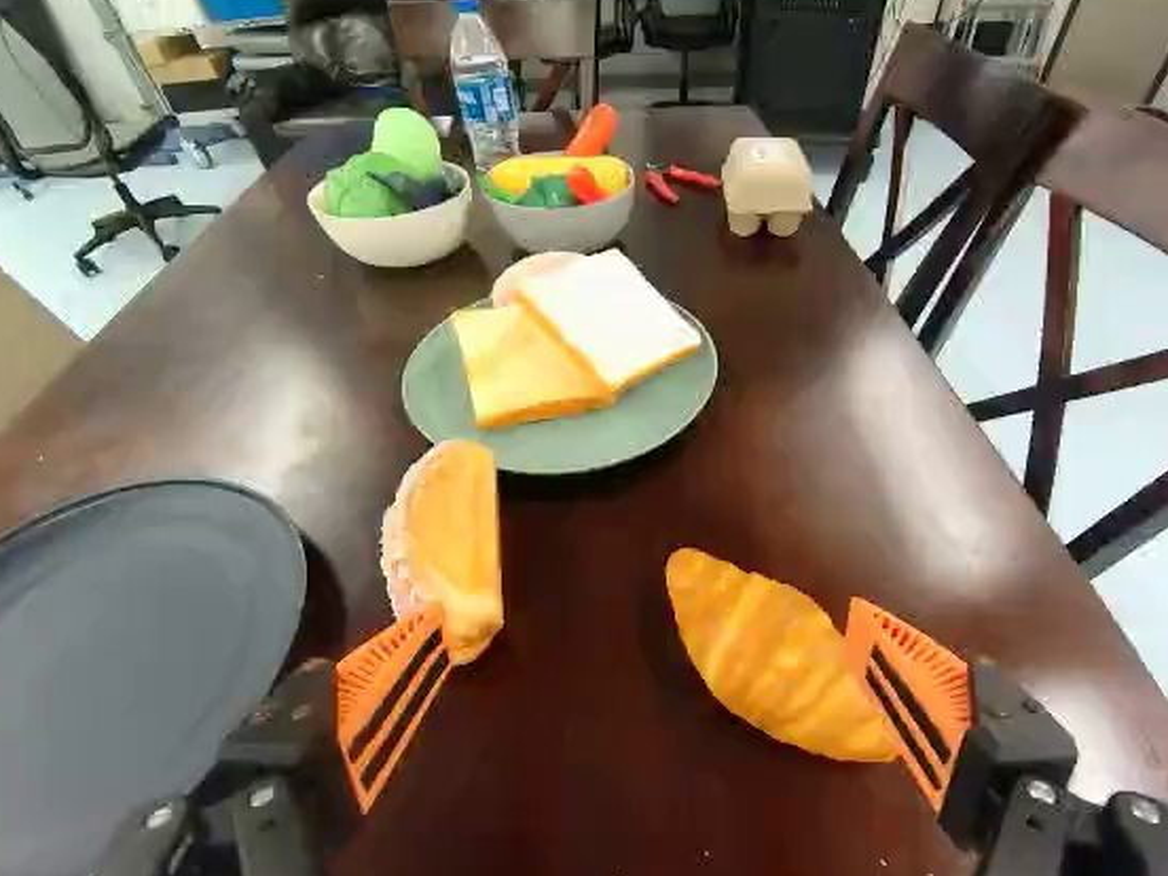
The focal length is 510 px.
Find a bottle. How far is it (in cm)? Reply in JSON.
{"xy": [483, 87], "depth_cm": 53.8}
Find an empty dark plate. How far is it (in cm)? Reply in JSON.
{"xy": [111, 663], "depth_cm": 27.2}
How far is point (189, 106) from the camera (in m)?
2.715
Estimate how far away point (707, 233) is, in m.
0.593
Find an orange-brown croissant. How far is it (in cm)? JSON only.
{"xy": [775, 659], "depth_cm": 23.3}
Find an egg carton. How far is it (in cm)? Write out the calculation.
Position in the image: (767, 180)
Endpoints: (768, 138), (768, 231)
Size in pixels = 231 - 138 = 93 px
Actual size: about 10.4 cm
Depth = focal length * actual size / size in pixels = 510 * 10.4 / 93 = 57.0 cm
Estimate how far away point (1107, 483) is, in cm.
129.8
